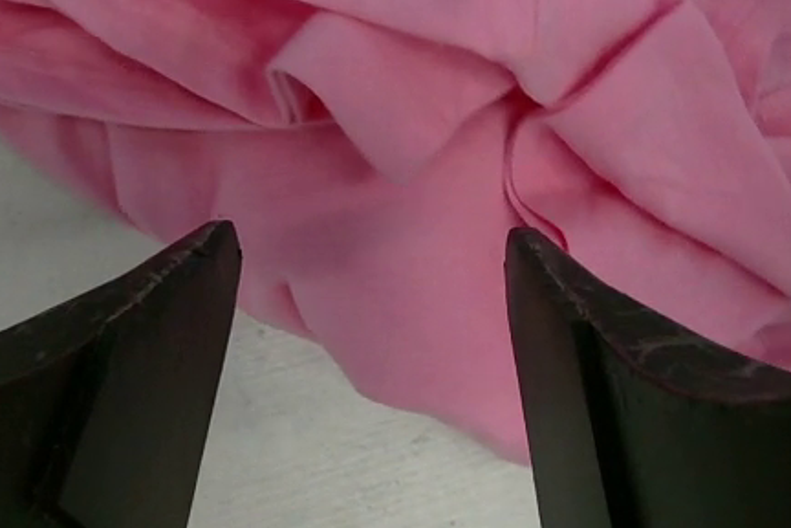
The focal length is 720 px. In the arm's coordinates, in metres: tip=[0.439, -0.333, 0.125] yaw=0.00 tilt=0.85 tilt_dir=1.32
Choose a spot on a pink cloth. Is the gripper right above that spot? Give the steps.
Pink cloth: pixel (585, 11)
Where the gripper would land: (315, 202)
Gap right in the picture ~ 0.073 m
Gap up in the picture ~ 0.055 m
Picture right, in the arm's axes = (cos(yaw), sin(yaw)) = (cos(0.00), sin(0.00)) = (1.000, 0.000)
Picture up, in the arm's axes = (-sin(yaw), cos(yaw)) = (0.000, 1.000)
Move = gap right * picture right + gap up * picture up = 0.073 * (1.000, 0.000) + 0.055 * (0.000, 1.000) = (0.073, 0.055) m
New position = tip + move = (0.439, -0.333) + (0.073, 0.055) = (0.512, -0.278) m
Length of the move = sqrt(0.073**2 + 0.055**2) = 0.091 m
Lined up (within 0.02 m)? 0.091 >= 0.02, so no
